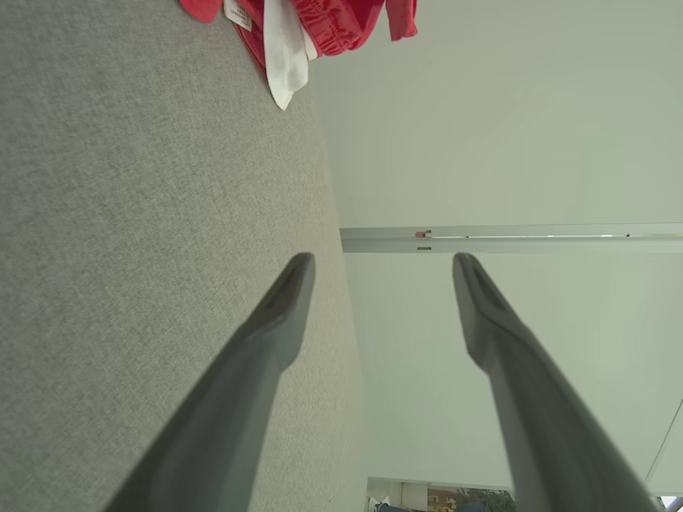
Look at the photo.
> What's the distance to the surface at <597, 317> from the camera position? I need it in cm. Write numbers in words.
Seventy-nine centimetres.
> How long would a straight line from the surface at <494, 230> to the surface at <610, 171> be? I need it in cm. Write numbers in words.
Twenty-five centimetres.
> Is the surface at <489, 196> less than 120 centimetres out from the lens? Write 1 for yes and 0 for no.
1
> Is the surface at <52, 85> nearer than 20 centimetres to the camera or not? Write 1 for yes and 0 for no.
1
